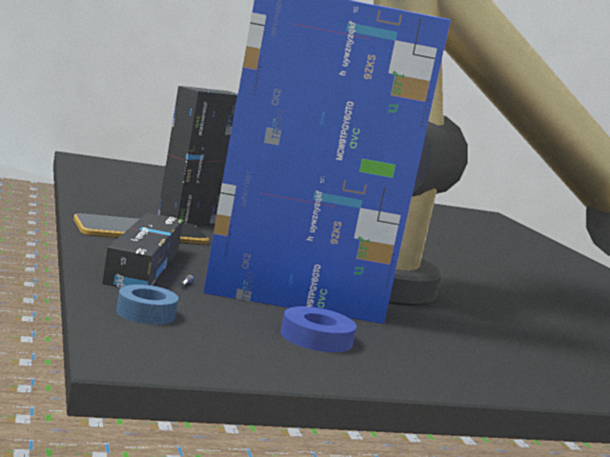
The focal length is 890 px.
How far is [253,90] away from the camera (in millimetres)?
865

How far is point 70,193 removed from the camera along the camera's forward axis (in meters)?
1.24

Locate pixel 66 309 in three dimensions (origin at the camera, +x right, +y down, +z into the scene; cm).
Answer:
(-21.3, 7.3, 79.2)

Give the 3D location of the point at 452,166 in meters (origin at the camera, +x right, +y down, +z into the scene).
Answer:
(0.168, -0.071, 1.013)

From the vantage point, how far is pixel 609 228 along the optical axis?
1.09 metres

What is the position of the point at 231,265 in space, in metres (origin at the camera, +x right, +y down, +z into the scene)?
(-0.075, 0.037, 0.903)

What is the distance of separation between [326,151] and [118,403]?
0.34m

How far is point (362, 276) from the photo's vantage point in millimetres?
912

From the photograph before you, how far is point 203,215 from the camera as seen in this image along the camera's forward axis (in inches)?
47.05

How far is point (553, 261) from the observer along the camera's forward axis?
1422mm

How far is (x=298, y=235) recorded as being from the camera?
89.9 centimetres

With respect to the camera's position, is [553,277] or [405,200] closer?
[405,200]

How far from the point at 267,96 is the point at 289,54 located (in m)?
0.05

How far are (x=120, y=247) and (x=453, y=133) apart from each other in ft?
1.32

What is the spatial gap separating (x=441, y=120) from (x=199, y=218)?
0.36m

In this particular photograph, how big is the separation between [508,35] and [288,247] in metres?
0.36

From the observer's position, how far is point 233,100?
1.18 m

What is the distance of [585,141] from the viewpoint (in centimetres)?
105.6

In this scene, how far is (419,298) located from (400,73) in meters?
0.27
